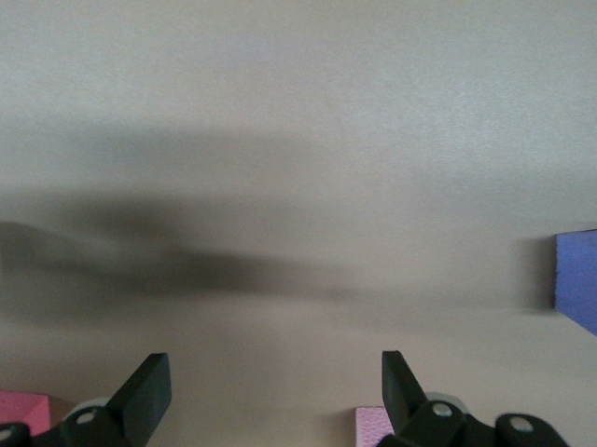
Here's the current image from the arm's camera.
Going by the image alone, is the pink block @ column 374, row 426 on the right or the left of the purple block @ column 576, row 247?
left

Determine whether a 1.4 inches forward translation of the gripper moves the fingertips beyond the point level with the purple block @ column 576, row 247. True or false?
False

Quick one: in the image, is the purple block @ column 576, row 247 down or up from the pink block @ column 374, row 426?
up

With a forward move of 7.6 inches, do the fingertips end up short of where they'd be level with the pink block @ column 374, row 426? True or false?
False

